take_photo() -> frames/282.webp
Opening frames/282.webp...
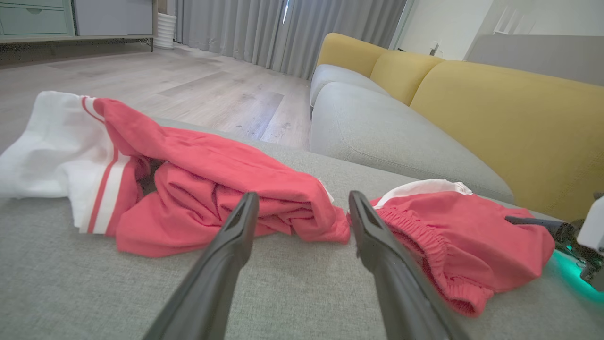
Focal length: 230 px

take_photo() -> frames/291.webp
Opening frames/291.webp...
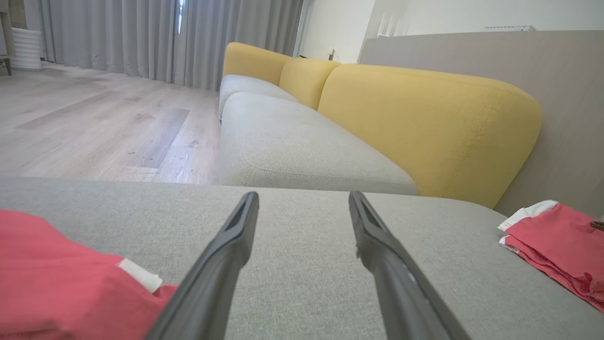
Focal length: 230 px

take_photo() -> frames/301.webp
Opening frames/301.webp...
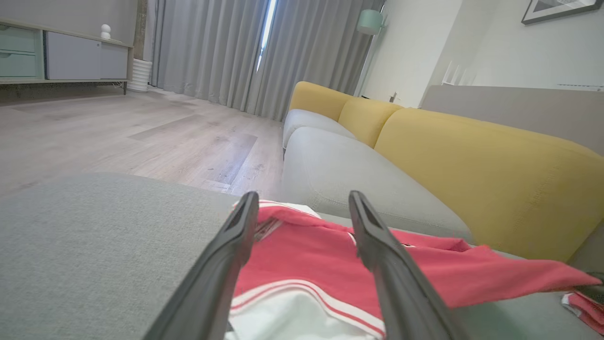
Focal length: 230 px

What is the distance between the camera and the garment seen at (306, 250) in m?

0.25 m

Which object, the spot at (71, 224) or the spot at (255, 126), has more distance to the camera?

the spot at (255, 126)

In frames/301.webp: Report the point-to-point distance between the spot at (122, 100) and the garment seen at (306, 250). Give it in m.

2.67 m

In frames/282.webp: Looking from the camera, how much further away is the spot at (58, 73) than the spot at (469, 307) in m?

1.11 m

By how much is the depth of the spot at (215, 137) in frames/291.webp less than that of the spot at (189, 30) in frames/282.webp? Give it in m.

1.55 m

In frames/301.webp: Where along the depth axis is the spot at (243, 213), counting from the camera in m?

0.09 m

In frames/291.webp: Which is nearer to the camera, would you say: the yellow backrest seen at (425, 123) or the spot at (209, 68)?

the yellow backrest seen at (425, 123)

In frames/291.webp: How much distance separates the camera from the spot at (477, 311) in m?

0.22 m

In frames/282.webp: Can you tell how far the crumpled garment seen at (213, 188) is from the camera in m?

0.18 m

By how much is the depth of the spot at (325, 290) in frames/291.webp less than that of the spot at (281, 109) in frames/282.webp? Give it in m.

1.63 m

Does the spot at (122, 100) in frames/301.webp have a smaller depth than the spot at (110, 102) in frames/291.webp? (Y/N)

N

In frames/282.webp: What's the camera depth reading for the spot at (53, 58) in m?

1.48 m

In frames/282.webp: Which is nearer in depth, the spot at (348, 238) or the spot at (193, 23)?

the spot at (348, 238)

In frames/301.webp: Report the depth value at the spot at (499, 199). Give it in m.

0.70 m

